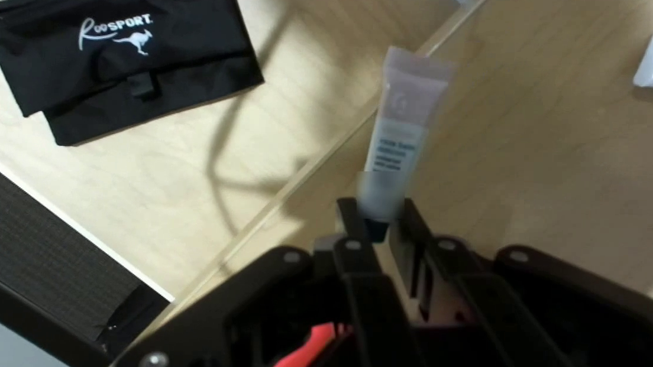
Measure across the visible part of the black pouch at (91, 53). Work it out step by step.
Real size ≈ 16.2 cm
Edges: (7, 80), (237, 8)
Apparent size = √((237 - 7)² + (80 - 8)²) = 241 px
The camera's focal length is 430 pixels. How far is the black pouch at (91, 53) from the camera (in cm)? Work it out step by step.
Distance = focal length · real size / apparent size = 430 · 16.2 / 241 = 28.9 cm
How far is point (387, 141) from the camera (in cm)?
15.7
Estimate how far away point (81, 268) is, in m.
1.175
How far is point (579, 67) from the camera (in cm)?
23.7
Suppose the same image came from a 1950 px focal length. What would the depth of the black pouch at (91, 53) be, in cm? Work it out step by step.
Distance = focal length · real size / apparent size = 1950 · 16.2 / 241 = 131.1 cm
